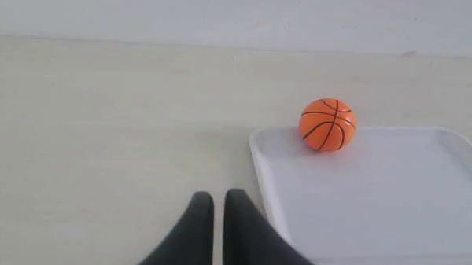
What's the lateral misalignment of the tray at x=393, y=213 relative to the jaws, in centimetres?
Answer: 16.4 centimetres to the right, more or less.
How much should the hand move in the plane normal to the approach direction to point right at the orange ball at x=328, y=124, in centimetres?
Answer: It's 11.4 centimetres to the right and 6.3 centimetres down.
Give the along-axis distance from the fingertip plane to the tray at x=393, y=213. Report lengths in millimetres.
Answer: 219 millimetres along the approach axis.
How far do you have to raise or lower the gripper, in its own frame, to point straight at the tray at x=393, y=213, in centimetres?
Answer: The TCP, moving up or down in gripper coordinates to center on the tray at x=393, y=213, needs to go 13.0 centimetres down.
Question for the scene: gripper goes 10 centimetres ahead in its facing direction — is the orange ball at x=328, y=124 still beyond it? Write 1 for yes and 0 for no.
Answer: 1
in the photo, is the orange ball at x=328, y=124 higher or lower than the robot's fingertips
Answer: The orange ball at x=328, y=124 is higher in the photo.
